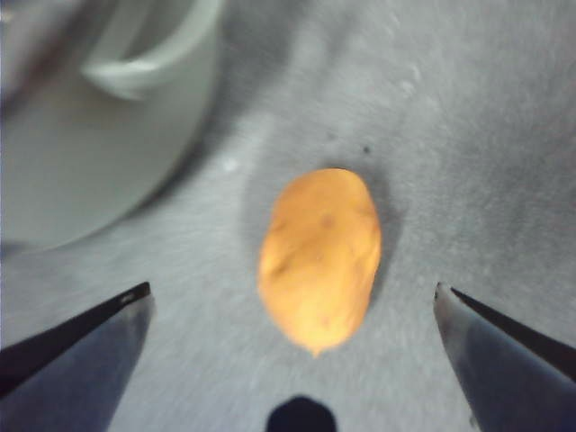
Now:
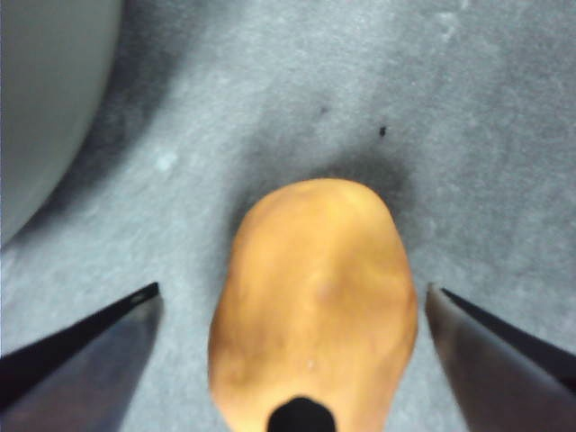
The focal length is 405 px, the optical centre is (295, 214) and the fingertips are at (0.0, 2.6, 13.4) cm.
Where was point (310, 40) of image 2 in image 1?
[322, 96]
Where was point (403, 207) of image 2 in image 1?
[379, 195]
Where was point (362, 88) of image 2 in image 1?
[354, 124]
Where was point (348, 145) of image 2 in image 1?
[345, 157]
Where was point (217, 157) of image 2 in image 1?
[262, 163]
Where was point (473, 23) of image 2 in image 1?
[422, 88]
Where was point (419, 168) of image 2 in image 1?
[389, 172]
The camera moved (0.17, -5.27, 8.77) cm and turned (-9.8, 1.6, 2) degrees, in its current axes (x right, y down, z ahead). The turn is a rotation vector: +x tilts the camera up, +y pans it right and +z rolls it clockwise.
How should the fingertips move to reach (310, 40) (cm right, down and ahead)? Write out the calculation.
Match in image 1: (322, 96)
Lens distortion: small
Corrected for the turn = (322, 96) rotated by (9.8, -1.6, -2) degrees = (306, 16)
Parallax in y = 16 − 40 = -24 px
Pixels from centre = 16 − 214 = -198 px
Depth = (focal length × move down − pixels from centre × move ahead) ÷ parallax = (405 × (-5.27) − (-198) × 8.77) ÷ (-24) = (-2134.35 − (-1736.46)) ÷ (-24) = -397.89 ÷ (-24) = 16.6 cm
Right of the camera = (x − centre x) × depth ÷ focal length = (310 − 295) × 16.6 ÷ 405 = 0.6 cm
Down from the camera = (y − centre y) × depth ÷ focal length = (40 − 214) × 16.6 ÷ 405 = -7.1 cm
Offset = (right, down, depth) − fingertips = (0.6, -7.1, 16.6) − (0.0, 2.6, 13.4) = (0.6, -9.7, 3.2) cm
Would the fingertips close on that exact spot? no
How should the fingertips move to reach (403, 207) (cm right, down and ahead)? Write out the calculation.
Match in image 1: (379, 195)
Lens distortion: small
Corrected for the turn = (379, 195) rotated by (9.8, -1.6, -2) degrees = (367, 122)
Parallax in y = 122 − 207 = -85 px
Pixels from centre = 122 − 214 = -92 px
Depth = (focal length × move down − pixels from centre × move ahead) ÷ parallax = (405 × (-5.27) − (-92) × 8.77) ÷ (-85) = (-2134.35 − (-806.84)) ÷ (-85) = -1327.51 ÷ (-85) = 15.6 cm
Right of the camera = (x − centre x) × depth ÷ focal length = (403 − 295) × 15.6 ÷ 405 = 4.2 cm
Down from the camera = (y − centre y) × depth ÷ focal length = (207 − 214) × 15.6 ÷ 405 = -0.3 cm
Offset = (right, down, depth) − fingertips = (4.2, -0.3, 15.6) − (0.0, 2.6, 13.4) = (4.2, -2.9, 2.2) cm
Would the fingertips close on that exact spot? no
